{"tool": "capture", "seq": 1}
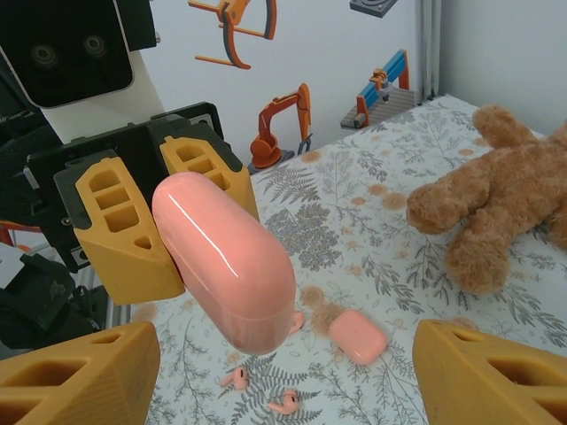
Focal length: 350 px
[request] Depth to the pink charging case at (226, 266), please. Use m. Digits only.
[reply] 0.09
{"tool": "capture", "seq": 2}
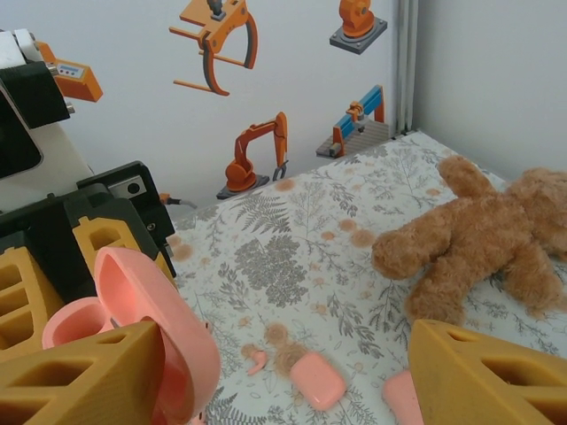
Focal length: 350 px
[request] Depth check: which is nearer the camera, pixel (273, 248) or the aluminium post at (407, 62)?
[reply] pixel (273, 248)
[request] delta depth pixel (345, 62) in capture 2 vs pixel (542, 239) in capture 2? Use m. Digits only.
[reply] 0.28
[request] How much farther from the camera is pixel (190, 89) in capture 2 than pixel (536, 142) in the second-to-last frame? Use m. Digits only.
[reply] 0.21
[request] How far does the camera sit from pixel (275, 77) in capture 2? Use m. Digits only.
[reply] 0.68
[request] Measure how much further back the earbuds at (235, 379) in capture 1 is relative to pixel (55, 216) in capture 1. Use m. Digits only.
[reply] 0.22
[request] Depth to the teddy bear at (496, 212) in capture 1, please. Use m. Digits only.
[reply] 0.39
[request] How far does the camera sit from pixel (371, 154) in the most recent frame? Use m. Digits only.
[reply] 0.73
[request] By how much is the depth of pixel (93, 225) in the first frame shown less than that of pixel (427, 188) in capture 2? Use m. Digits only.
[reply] 0.50
